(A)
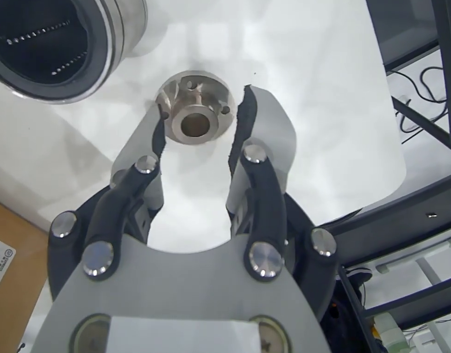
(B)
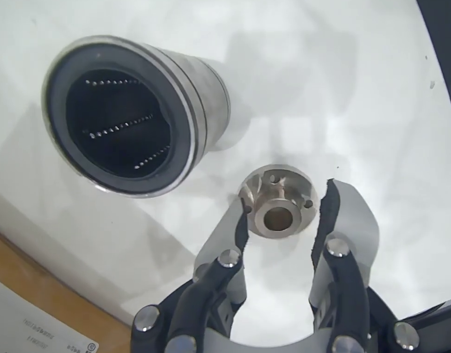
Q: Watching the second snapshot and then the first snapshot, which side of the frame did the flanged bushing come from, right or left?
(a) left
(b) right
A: b
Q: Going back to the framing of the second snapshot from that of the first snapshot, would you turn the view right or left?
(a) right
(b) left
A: b
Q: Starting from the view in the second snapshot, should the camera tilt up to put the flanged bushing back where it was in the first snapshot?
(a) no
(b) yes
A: a
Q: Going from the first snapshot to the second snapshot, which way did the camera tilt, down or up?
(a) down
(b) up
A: b
